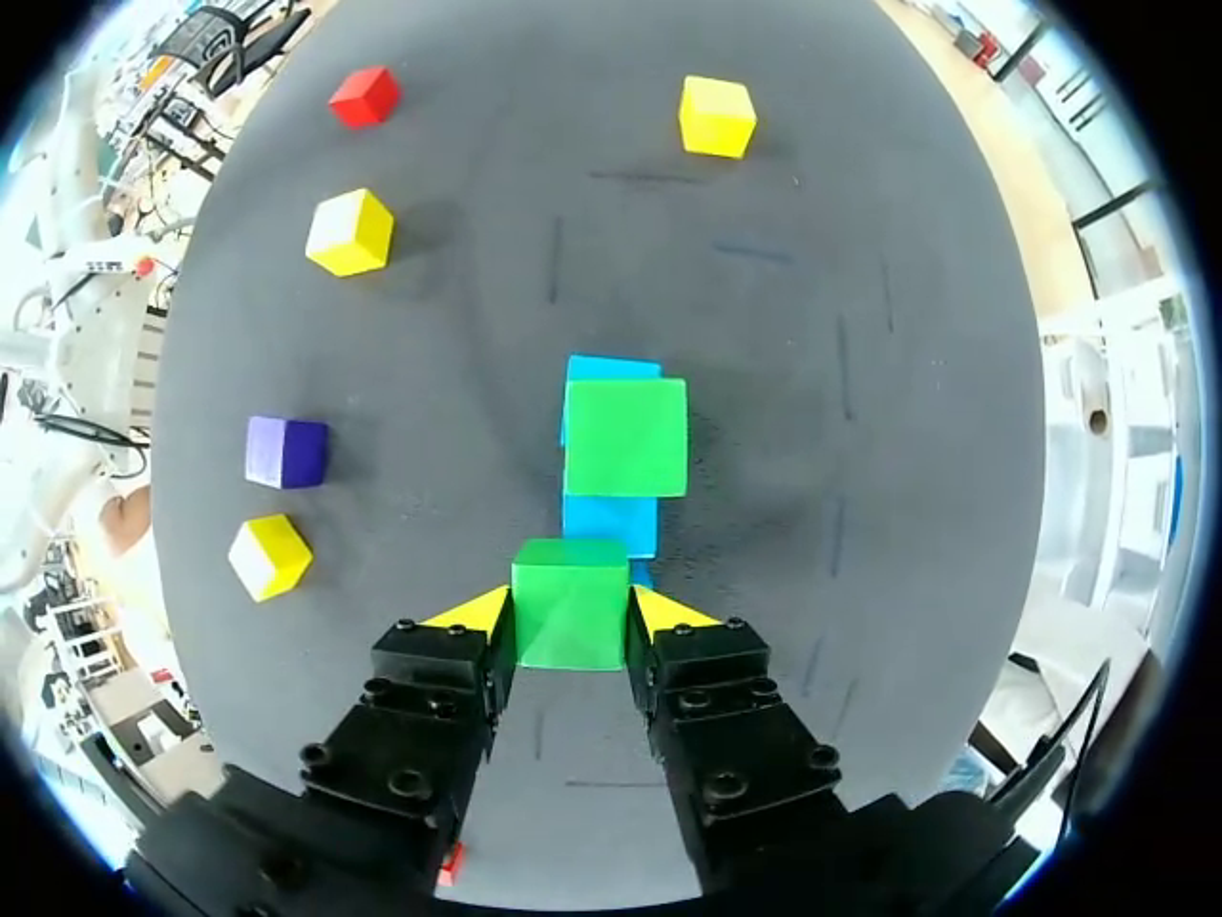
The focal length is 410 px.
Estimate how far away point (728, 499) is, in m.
0.151
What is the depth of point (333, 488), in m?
0.165
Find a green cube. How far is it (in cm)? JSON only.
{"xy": [625, 421], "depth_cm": 9.7}
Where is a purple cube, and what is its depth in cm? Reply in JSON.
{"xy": [287, 449], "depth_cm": 13.8}
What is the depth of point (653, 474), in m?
0.097
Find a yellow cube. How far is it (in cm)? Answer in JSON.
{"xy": [354, 224], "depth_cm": 13.4}
